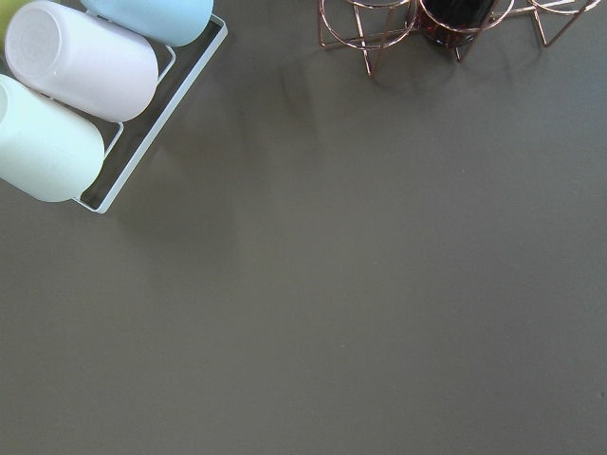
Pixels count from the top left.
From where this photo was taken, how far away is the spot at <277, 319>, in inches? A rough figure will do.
It's 16 inches away.

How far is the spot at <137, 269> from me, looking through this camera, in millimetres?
I'd estimate 424 millimetres.

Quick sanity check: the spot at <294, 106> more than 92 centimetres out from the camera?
No

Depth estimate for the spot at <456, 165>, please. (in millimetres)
That's 426 millimetres.

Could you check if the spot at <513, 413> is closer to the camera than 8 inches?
No

